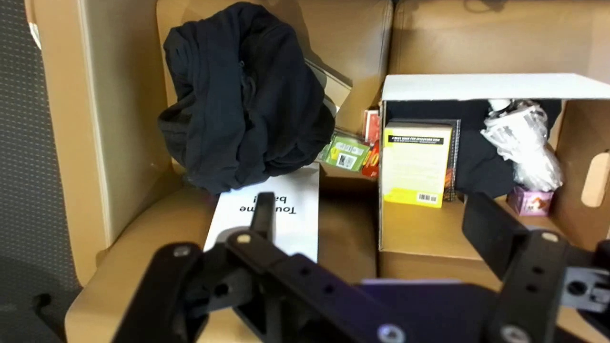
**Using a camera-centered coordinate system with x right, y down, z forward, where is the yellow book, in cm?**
(23.9, -6.6, 76.4)

